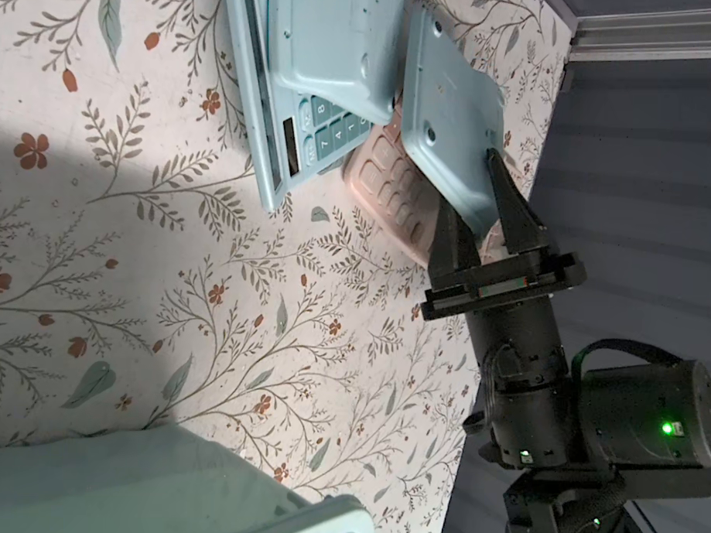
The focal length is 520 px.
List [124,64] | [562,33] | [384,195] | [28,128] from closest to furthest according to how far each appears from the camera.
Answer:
[28,128] → [124,64] → [384,195] → [562,33]

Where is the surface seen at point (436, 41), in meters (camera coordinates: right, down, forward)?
(0.050, -0.140, 0.371)

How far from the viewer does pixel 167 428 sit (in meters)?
0.303

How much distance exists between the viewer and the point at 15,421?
240mm

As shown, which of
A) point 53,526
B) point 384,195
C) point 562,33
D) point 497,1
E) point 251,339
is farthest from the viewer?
point 562,33

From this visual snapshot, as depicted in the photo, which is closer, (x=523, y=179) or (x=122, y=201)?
(x=122, y=201)

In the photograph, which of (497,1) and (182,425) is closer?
(182,425)

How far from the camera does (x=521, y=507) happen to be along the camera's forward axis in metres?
0.368

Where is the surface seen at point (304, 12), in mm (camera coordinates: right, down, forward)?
(-30, -127, 284)

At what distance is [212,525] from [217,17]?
0.246 m

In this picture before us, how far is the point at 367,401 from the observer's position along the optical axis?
51.0cm

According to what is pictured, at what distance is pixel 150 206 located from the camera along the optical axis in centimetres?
27.8

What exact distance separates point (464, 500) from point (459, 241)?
54.9 centimetres

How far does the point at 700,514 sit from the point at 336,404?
464 mm

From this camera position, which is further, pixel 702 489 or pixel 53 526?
pixel 702 489

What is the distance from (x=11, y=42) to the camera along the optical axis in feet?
0.677

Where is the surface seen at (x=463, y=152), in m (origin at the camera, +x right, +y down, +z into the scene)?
(0.070, -0.073, 0.383)

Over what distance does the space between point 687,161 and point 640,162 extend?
0.146 ft

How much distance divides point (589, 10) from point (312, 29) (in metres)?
0.533

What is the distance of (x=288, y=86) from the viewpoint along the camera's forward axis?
288 mm

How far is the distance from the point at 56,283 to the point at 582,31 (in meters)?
0.710

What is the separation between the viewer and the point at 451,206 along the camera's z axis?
404mm

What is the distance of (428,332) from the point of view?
57.1 centimetres
